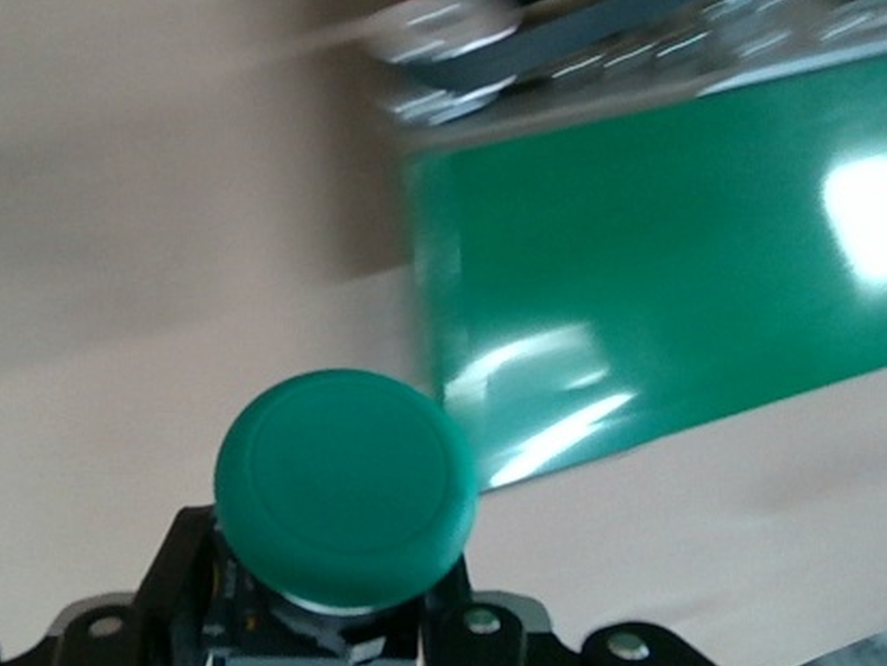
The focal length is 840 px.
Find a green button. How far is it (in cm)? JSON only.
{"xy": [346, 475], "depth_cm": 11.8}
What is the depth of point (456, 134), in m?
0.195
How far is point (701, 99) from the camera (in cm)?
21.0
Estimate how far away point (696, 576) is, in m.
0.580
